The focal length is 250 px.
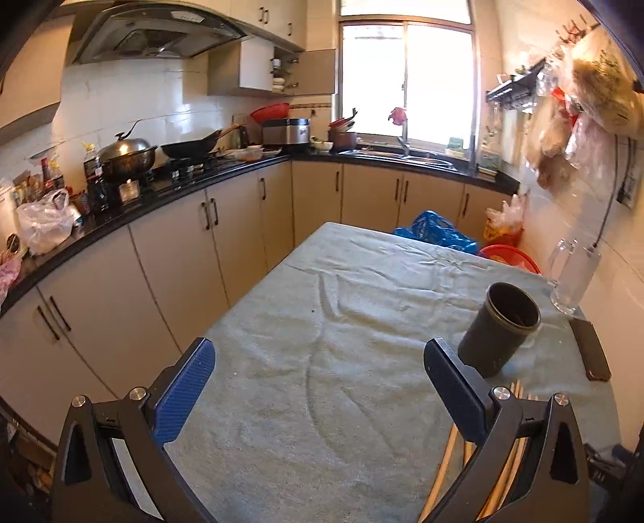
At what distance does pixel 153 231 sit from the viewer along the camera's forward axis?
2.449ft

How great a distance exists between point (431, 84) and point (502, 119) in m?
0.63

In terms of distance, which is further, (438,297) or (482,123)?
(482,123)

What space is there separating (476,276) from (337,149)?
1.50m

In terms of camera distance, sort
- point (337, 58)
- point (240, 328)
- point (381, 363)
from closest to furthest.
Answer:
point (381, 363), point (240, 328), point (337, 58)

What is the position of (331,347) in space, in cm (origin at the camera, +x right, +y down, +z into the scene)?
(1.4, 10.1, 30.3)

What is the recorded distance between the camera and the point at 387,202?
55.72 inches

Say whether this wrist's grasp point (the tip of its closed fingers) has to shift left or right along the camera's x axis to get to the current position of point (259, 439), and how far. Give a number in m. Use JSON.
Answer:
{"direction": "left", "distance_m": 0.060}

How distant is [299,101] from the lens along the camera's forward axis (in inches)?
69.07

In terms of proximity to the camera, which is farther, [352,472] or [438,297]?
[438,297]

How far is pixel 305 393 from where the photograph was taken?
0.25 metres

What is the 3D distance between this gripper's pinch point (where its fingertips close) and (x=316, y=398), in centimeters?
15.4

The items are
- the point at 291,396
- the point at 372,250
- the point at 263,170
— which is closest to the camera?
the point at 291,396

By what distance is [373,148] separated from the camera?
5.756 feet

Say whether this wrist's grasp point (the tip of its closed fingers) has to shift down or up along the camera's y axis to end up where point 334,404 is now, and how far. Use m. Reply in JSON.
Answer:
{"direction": "down", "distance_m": 0.111}

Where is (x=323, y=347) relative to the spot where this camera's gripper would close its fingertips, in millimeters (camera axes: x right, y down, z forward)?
(5, 66, 174)

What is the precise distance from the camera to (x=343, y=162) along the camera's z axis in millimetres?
1402

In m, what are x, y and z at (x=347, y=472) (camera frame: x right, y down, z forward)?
(0.025, 0.189, 0.170)

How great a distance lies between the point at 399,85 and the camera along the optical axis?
4.894 ft

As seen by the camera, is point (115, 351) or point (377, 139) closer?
point (115, 351)

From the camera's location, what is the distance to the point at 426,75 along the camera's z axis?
4.457ft

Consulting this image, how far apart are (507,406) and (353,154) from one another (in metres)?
1.63

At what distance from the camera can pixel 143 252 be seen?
72.1 cm

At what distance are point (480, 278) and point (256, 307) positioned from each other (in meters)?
0.44

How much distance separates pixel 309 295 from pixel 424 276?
224 mm

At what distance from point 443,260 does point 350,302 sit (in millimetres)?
262

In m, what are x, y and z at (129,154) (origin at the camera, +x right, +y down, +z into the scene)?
(-0.767, -0.458, 0.695)
